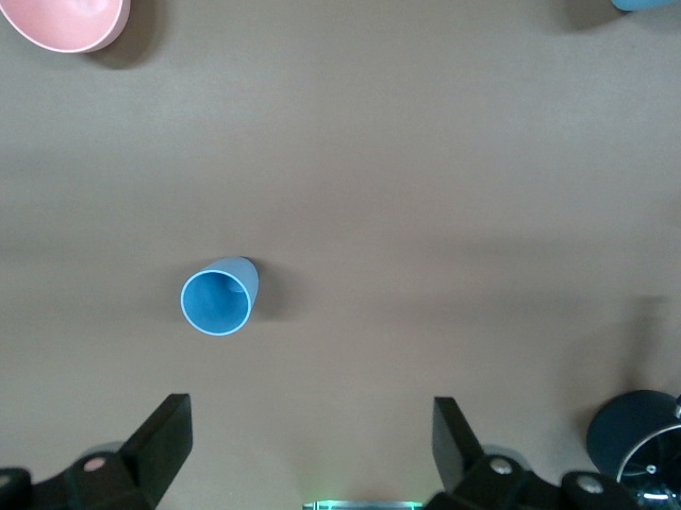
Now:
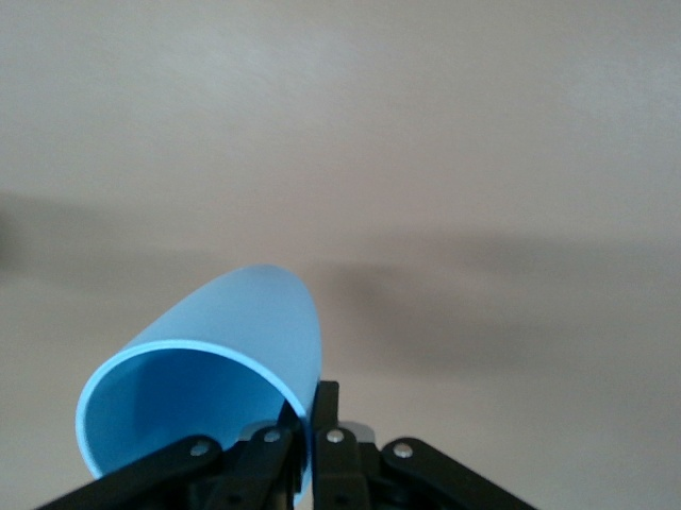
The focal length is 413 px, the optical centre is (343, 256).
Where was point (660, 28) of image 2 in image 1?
[354, 95]
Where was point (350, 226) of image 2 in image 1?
[199, 221]
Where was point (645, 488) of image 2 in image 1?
[411, 372]
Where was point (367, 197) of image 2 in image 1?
[206, 202]
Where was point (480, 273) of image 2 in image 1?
[282, 243]
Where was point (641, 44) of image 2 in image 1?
[346, 103]
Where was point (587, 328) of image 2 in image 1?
[354, 272]
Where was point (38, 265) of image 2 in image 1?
[1, 262]
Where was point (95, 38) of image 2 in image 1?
[25, 118]
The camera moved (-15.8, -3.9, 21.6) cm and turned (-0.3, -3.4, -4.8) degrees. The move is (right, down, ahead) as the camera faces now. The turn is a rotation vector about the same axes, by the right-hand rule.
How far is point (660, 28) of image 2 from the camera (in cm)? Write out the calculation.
Same point in image 1: (354, 95)
Lens distortion: small
With the camera's turn undone = (354, 95) rotated by (0.3, 3.4, 4.8) degrees = (392, 94)
Disparity in x = 392 - 660 = -268 px
Pixels from centre = 392 - 343 = 49 px
Depth = (focal length * move right - pixels from centre * move ahead) / disparity = (413 * (-15.8) - 49 * 21.6) / (-268) = (-6525.4 - 1058.4) / (-268) = -7583.8 / (-268) = 28.3 cm
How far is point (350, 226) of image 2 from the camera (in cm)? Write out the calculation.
Same point in image 1: (199, 221)
Lens distortion: small
With the camera's turn undone = (199, 221) rotated by (0.3, 3.4, 4.8) degrees = (229, 209)
Disparity in x = 229 - 350 = -121 px
Pixels from centre = 229 - 343 = -114 px
Depth = (focal length * move right - pixels from centre * move ahead) / disparity = (413 * (-15.8) - (-114) * 21.6) / (-121) = (-6525.4 - (-2462.4)) / (-121) = -4063 / (-121) = 33.6 cm
